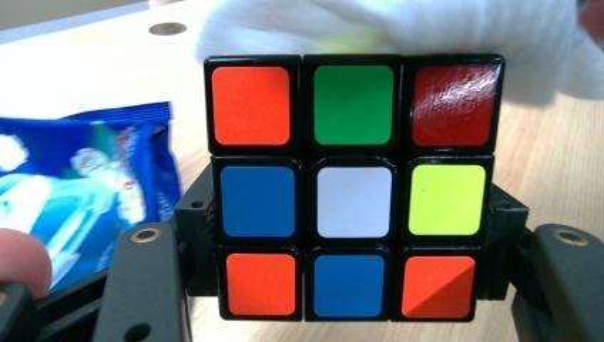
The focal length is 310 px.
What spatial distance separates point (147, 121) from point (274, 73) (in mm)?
140

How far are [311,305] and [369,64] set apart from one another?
5.8 cm

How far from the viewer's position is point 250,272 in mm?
75

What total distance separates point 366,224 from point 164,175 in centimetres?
15.9

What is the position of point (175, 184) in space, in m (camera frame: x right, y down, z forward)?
(-0.080, 0.009, 0.197)

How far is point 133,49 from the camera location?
0.36 m

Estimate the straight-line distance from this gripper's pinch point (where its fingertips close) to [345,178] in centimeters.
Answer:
4.2

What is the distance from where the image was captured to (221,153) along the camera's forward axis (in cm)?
7.1

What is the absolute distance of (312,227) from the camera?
0.07m

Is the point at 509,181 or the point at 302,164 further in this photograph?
the point at 509,181

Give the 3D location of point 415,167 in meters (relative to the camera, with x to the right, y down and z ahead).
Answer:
(0.025, -0.001, 0.068)

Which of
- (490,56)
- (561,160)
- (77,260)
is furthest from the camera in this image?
(561,160)

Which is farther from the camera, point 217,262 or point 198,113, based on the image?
point 198,113

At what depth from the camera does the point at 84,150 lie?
0.17 m

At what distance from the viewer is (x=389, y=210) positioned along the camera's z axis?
0.232 ft

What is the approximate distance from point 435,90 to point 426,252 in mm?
37

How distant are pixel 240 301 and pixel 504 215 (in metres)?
0.07

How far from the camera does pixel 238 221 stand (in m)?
0.07

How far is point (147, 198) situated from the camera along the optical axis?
0.16 meters

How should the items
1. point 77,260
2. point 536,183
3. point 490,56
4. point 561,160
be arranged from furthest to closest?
1. point 561,160
2. point 536,183
3. point 77,260
4. point 490,56

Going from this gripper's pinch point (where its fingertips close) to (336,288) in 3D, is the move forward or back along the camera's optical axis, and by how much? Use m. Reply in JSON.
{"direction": "back", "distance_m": 0.037}

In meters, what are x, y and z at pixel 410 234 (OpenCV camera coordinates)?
(0.025, 0.015, 0.072)

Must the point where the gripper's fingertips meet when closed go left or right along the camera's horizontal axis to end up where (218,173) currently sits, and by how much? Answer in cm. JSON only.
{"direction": "left", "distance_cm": 2.9}

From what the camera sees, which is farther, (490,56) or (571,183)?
(571,183)

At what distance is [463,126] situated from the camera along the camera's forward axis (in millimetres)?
65

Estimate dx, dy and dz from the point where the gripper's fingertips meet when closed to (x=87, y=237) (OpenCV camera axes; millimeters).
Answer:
(-105, 28, 25)

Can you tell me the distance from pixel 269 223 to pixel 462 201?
0.04 meters
